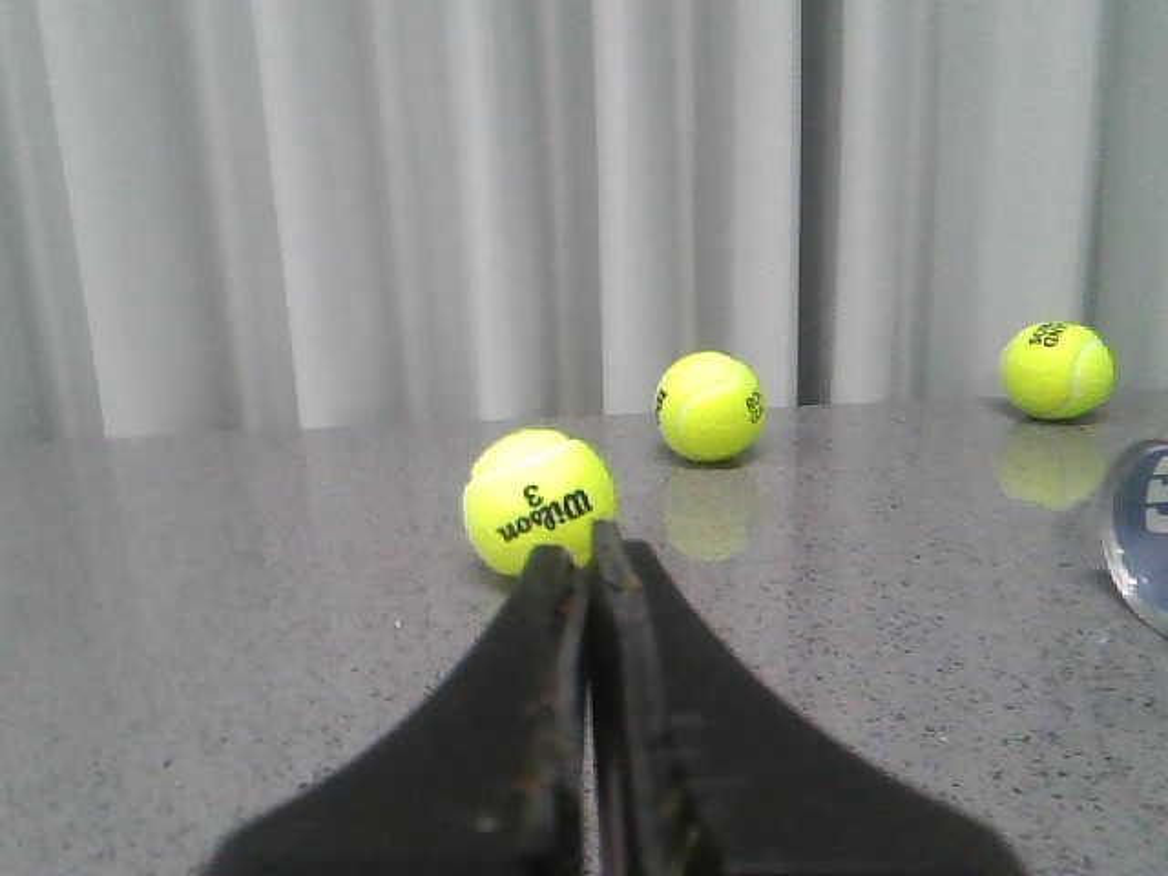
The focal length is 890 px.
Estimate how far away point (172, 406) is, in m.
0.681
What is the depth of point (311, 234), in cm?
64.7
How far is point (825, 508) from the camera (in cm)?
47.4
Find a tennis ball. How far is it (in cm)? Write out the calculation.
Pixel: (539, 500)
Edge pixels: (461, 512), (615, 489)
Apparent size = √((615 - 461)² + (512 - 489)²) = 156 px
Actual size ≈ 6.8 cm
Distance from the camera = focal length · actual size / apparent size = 890 · 6.8 / 156 = 38.8 cm
